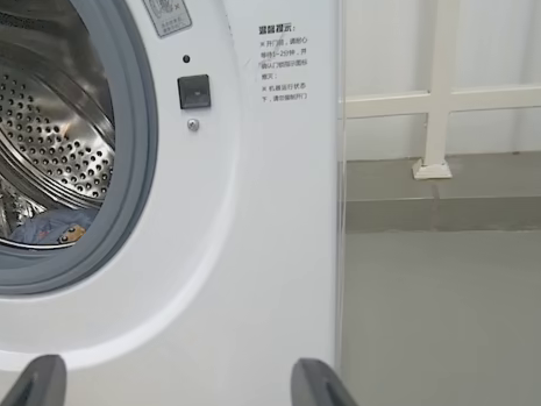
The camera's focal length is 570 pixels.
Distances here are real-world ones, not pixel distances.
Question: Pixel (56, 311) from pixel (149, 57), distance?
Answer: 23.3 cm

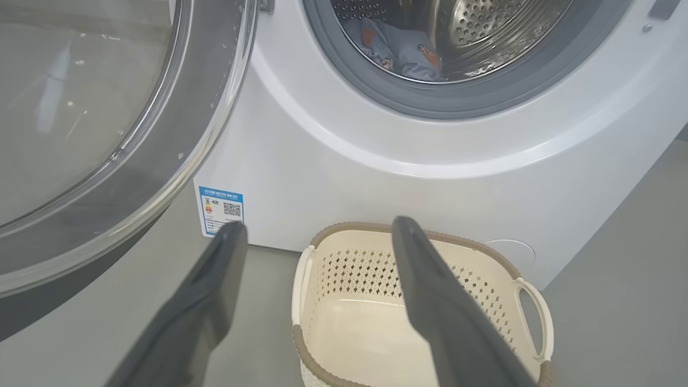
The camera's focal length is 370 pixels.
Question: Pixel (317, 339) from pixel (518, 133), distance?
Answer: 35.6 cm

